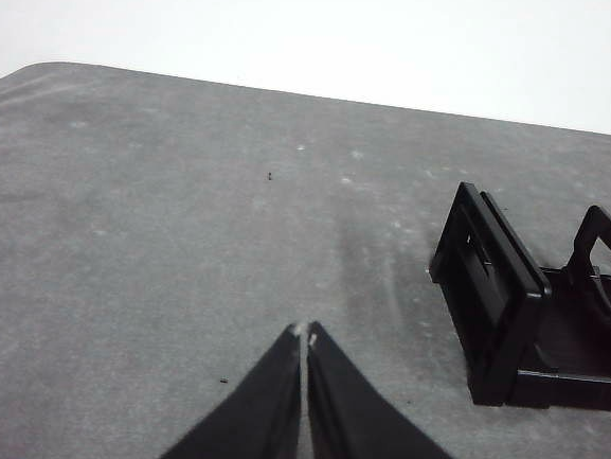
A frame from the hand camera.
Operator: Tell me how far it is between the surface at x=389, y=264 and the surface at x=575, y=302. Reply in plain English.
Robot: The distance is about 5 inches.
Operator: depth check: the surface at x=91, y=428 vs the surface at x=575, y=302, which is farther
Reply in plain English.
Robot: My answer is the surface at x=575, y=302.
Operator: In this photo, does the surface at x=577, y=143 lie less than 40 inches from the point the shot was taken from? Write 1 for yes and 0 for no.
Robot: 1
Operator: What's the z-distance of the surface at x=389, y=264 from the camera? Reply in plain English.
Robot: Maybe 15 inches.
Operator: depth from camera for the surface at x=78, y=102
Reply in plain English.
Robot: I'd say 22 inches.
Operator: Which one is more in the foreground, the surface at x=41, y=224 or the surface at x=241, y=116? Reply in plain English.
Robot: The surface at x=41, y=224 is closest.
Operator: What's the distance between the surface at x=78, y=102 and the surface at x=91, y=428? Reply in plain English.
Robot: 18 inches or so.
